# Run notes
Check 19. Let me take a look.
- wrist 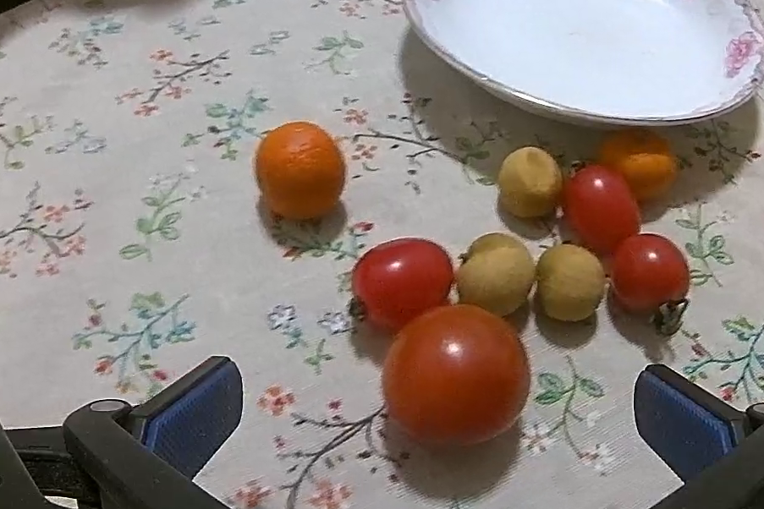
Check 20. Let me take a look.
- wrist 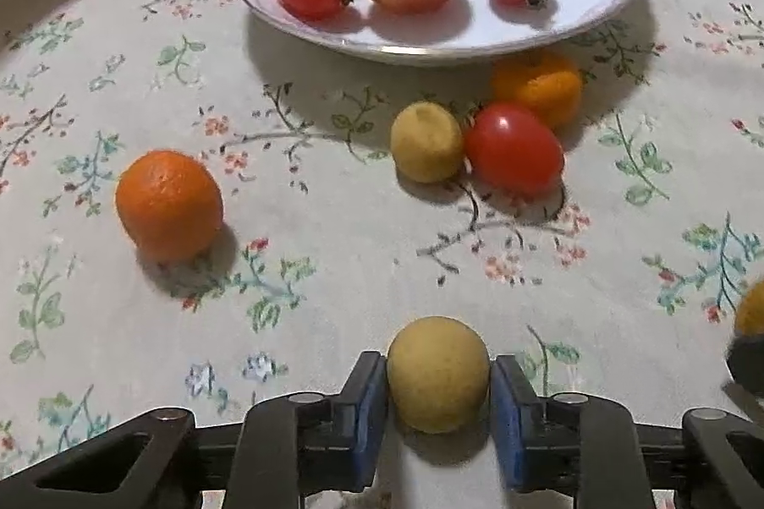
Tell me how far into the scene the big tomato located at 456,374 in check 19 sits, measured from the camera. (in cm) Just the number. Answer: 16.6
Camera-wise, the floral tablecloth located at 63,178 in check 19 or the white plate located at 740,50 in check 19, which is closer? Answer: floral tablecloth
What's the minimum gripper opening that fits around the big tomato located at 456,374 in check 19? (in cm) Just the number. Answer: 4.2
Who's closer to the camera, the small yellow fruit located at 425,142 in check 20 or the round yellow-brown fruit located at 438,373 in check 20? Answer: round yellow-brown fruit
